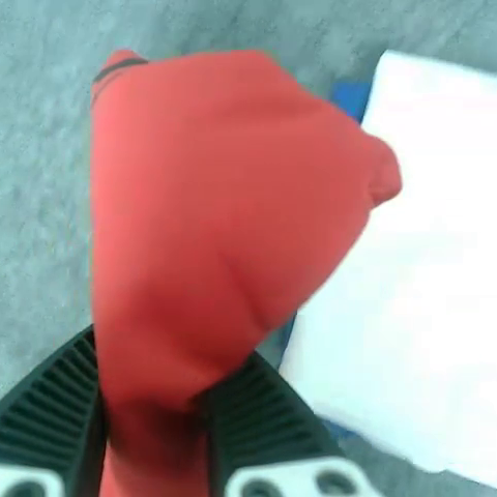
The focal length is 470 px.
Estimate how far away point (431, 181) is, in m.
0.222
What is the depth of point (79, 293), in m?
0.283
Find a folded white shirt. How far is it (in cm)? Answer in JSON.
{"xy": [419, 269], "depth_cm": 21.9}
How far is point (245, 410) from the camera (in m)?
0.094
